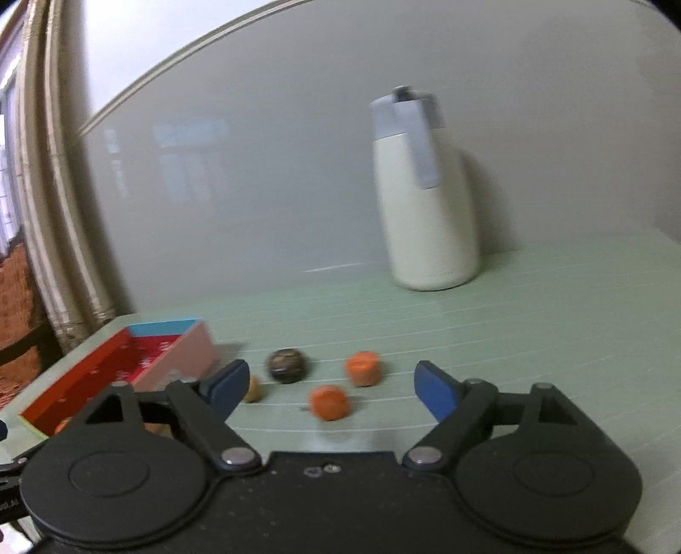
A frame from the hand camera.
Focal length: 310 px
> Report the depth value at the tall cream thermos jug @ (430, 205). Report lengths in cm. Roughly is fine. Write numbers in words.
thirty-seven centimetres
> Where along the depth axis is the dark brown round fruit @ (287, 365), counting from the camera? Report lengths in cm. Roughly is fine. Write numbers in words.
thirty centimetres
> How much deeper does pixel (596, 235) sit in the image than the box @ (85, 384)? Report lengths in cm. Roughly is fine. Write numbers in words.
eleven centimetres
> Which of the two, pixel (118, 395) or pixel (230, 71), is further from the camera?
pixel (230, 71)
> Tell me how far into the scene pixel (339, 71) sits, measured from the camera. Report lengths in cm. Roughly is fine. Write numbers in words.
forty-four centimetres
